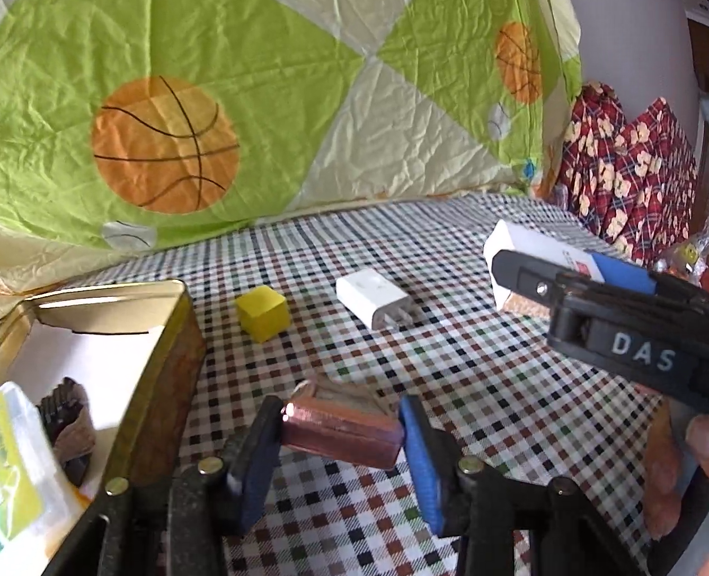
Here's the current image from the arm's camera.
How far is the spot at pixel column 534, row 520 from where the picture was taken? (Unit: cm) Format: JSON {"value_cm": 5.6}
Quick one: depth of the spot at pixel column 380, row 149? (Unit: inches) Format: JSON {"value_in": 15.3}
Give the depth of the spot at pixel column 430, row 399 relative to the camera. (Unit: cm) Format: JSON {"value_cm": 17.8}
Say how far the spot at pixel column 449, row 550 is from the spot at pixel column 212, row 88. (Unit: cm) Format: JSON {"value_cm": 39.8}
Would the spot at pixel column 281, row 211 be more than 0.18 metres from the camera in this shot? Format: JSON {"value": true}
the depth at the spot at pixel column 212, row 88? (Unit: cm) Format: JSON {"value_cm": 25.8}
